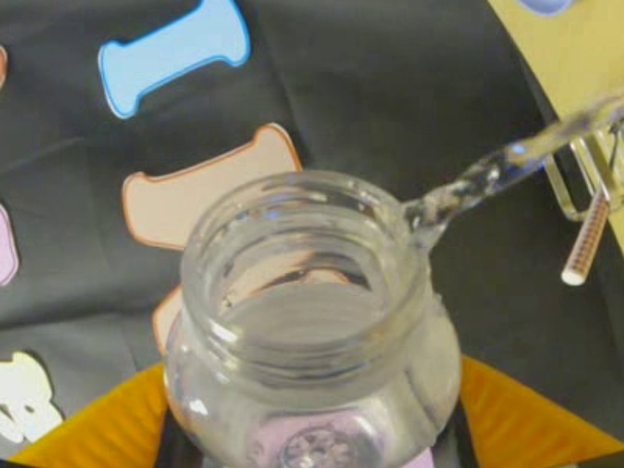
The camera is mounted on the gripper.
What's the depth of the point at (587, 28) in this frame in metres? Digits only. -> 0.357
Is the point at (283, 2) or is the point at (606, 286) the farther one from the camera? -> point at (283, 2)
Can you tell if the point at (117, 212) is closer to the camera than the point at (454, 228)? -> nope
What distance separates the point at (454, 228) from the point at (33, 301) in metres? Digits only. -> 0.762
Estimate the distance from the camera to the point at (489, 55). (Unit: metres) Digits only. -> 0.658
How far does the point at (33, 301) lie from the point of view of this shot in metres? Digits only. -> 0.869
